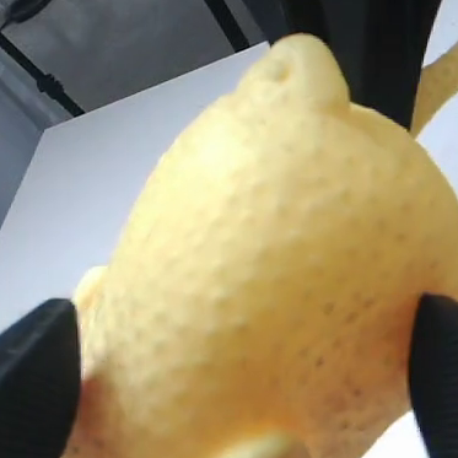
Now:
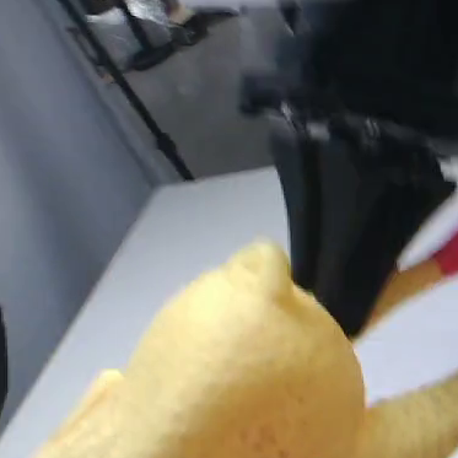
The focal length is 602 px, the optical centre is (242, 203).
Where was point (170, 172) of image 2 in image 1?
[60, 112]
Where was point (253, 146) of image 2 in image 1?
[156, 81]
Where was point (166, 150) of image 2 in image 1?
[51, 91]
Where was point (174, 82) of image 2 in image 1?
[61, 28]
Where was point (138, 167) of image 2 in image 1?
[22, 113]
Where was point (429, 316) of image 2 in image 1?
hidden
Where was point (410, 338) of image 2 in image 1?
hidden
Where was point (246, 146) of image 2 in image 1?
[148, 82]
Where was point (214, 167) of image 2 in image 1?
hidden
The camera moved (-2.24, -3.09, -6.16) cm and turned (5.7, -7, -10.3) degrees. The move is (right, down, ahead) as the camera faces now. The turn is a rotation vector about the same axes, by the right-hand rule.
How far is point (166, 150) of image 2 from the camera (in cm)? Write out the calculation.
Same point in image 1: (51, 91)
Lens distortion: small
Corrected for the turn = (51, 91) rotated by (-5.7, 7, 10.3) degrees = (148, 130)
Parallax in y = 130 - 150 = -20 px
Pixels from centre = 130 - 203 = -73 px
Depth = (focal length * move down - pixels from centre * move ahead) / parallax = (602 * (-3.09) - (-73) * (-6.16)) / (-20) = (-1860.18 - 449.68) / (-20) = -2309.86 / (-20) = 115.5 cm
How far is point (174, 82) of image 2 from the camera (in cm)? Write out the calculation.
Same point in image 1: (61, 28)
Lens distortion: small
Corrected for the turn = (61, 28) rotated by (-5.7, 7, 10.3) degrees = (169, 73)
Parallax in y = 73 - 82 = -9 px, too small to triangulate
Estimated depth ~ 323.8 cm
